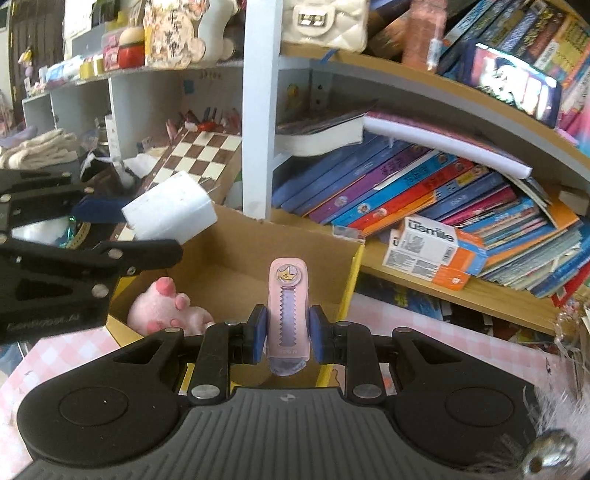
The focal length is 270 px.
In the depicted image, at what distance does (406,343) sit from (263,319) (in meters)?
0.07

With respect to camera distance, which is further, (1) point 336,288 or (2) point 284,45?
(1) point 336,288

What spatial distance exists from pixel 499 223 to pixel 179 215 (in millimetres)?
438

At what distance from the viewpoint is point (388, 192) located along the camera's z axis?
0.40 meters

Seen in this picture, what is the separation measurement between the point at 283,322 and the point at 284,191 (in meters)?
0.36

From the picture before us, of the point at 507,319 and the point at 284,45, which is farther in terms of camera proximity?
the point at 507,319

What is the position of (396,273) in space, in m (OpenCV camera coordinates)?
(0.172, 0.042, 0.401)

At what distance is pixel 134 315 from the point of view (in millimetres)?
263

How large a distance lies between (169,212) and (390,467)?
15.6cm

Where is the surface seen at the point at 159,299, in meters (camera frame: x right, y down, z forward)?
(-0.137, 0.059, 0.276)

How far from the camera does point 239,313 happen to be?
0.38 meters

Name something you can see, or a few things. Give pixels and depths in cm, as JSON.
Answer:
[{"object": "yellow-rimmed cardboard box", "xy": [352, 273], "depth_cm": 30.2}, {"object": "pink clip", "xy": [287, 314], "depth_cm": 14.7}]

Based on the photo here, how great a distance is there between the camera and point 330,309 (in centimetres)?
39.3

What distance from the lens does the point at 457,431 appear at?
36mm

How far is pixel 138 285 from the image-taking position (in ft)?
0.95

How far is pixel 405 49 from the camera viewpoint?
24.4 cm

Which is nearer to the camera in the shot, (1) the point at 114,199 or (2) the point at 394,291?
(1) the point at 114,199

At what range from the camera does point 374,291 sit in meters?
0.47
